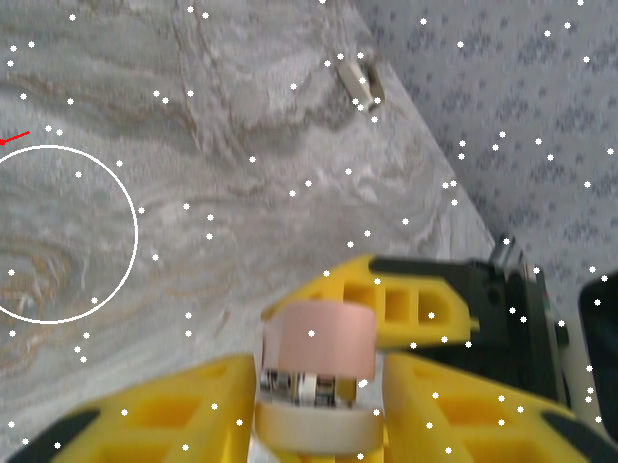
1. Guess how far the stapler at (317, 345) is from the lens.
About 8 cm from the camera.
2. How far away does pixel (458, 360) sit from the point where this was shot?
Roughly 14 cm.
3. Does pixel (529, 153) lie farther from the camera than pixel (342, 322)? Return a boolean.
True
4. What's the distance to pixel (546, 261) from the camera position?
It's 66 cm away.
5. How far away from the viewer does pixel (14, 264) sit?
22 cm.
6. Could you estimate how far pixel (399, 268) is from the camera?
Maybe 12 cm.
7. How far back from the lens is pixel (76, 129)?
Somewhere near 26 cm.
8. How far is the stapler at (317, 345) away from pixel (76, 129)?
Somewhere around 27 cm.
